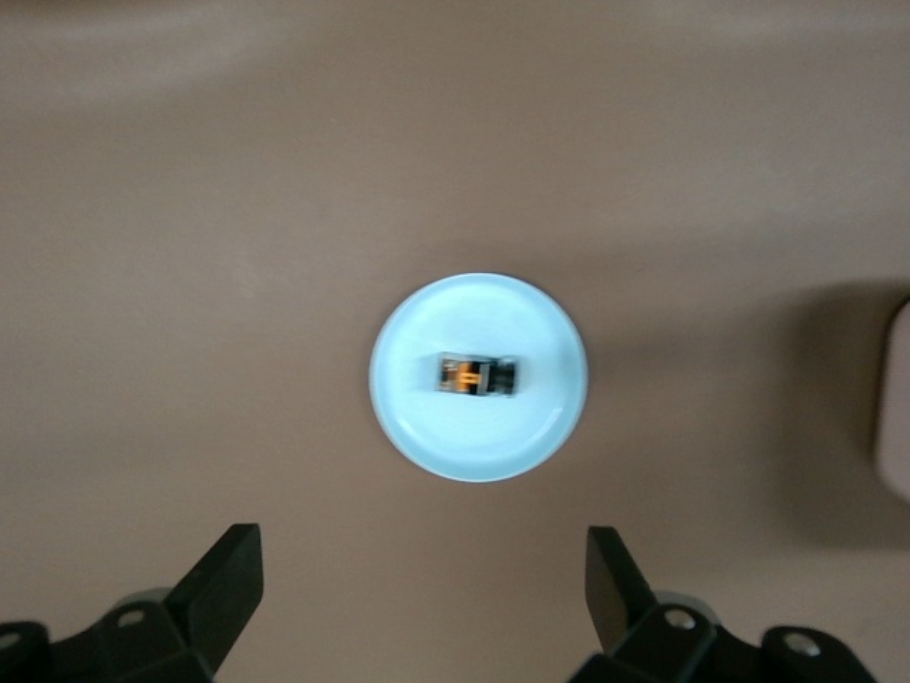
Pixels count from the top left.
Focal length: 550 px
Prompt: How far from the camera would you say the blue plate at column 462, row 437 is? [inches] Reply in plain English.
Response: Along the camera's viewing axis, the blue plate at column 462, row 437 is 19.8 inches out.

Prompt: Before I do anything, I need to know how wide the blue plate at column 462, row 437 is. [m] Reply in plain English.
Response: The blue plate at column 462, row 437 has a width of 0.190 meters.

